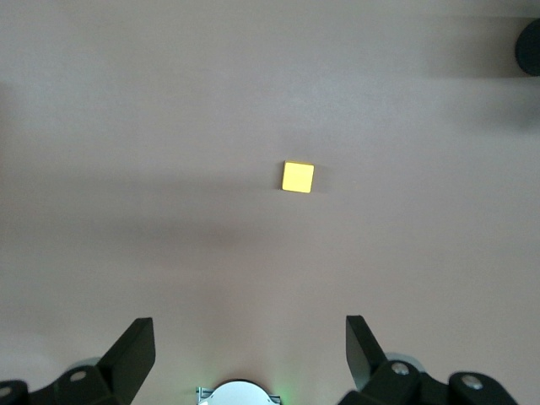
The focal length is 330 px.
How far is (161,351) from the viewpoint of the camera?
0.701 metres

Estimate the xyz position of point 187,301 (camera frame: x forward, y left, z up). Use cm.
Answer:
(67.5, 17.5, -20.3)

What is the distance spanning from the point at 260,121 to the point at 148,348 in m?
0.503

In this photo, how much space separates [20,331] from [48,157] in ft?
1.273

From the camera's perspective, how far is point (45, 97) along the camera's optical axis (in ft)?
1.952

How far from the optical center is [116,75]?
0.585 meters

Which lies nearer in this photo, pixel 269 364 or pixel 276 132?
pixel 276 132

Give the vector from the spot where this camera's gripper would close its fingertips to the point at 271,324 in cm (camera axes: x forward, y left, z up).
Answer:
(51.9, -0.9, -19.3)

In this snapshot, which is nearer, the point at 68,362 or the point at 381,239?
the point at 381,239

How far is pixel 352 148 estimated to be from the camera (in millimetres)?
606

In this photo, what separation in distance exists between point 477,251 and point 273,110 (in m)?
0.485

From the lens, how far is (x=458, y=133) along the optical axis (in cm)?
59.6

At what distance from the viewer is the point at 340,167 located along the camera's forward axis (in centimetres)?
61.3

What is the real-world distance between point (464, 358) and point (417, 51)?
2.072ft

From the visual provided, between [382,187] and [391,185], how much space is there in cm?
1.8

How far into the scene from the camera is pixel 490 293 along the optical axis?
0.660 m

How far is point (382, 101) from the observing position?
587 millimetres

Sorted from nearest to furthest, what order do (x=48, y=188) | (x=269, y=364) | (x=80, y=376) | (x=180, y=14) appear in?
(x=80, y=376)
(x=180, y=14)
(x=48, y=188)
(x=269, y=364)

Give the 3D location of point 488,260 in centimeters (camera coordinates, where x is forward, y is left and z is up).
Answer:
(64.6, -43.1, -11.3)

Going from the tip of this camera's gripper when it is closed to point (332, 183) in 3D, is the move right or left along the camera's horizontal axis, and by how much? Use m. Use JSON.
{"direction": "right", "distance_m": 0.126}

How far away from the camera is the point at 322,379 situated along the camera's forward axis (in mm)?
709

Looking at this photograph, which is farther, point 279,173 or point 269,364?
point 269,364

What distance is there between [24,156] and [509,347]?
1.053m

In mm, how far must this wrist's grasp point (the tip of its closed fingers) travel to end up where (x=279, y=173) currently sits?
470

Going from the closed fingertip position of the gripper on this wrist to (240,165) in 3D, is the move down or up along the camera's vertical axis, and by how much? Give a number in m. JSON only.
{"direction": "up", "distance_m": 0.131}

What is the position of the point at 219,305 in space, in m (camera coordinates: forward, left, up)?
(0.676, 0.108, -0.212)

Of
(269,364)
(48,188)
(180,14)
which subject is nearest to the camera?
(180,14)
